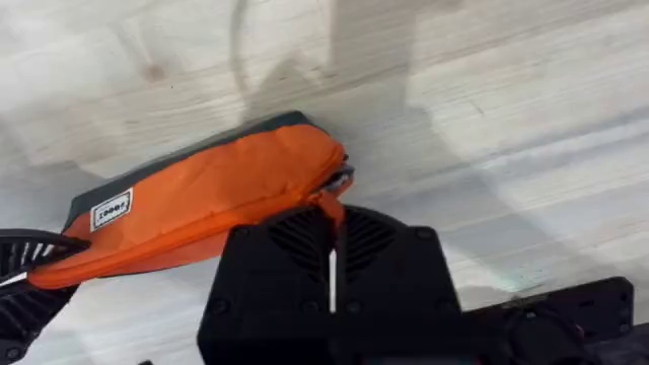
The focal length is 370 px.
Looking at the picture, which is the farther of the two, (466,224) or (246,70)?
(466,224)

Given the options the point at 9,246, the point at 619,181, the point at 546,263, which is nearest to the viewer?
the point at 9,246

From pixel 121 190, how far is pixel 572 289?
41.9 centimetres

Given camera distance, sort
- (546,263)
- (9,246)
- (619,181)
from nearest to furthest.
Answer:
(9,246) → (619,181) → (546,263)

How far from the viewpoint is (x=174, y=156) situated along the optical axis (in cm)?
30.2

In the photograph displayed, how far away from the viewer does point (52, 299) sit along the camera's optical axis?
0.24 metres

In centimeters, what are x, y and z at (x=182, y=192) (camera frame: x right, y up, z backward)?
(-9.7, -1.0, -24.6)

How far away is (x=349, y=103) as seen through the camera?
0.29 m

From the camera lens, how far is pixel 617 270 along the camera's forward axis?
14.25 inches

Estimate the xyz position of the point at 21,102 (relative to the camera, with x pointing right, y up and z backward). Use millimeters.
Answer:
(-233, 56, -281)

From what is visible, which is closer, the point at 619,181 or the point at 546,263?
the point at 619,181

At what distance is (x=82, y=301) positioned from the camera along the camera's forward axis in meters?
0.35

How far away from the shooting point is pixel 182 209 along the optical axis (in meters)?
0.23

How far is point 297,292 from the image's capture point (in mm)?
117

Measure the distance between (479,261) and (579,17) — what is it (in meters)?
0.22

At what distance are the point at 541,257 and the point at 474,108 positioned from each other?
0.17 m

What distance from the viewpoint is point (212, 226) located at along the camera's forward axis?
0.740 feet

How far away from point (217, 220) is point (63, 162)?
0.555 feet

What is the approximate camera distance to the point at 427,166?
0.31 meters

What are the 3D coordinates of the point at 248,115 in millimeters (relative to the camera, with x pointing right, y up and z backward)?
(-63, 49, -292)

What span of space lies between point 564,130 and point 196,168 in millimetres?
293

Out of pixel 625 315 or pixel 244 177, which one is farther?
pixel 625 315

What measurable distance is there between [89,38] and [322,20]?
16.9 cm
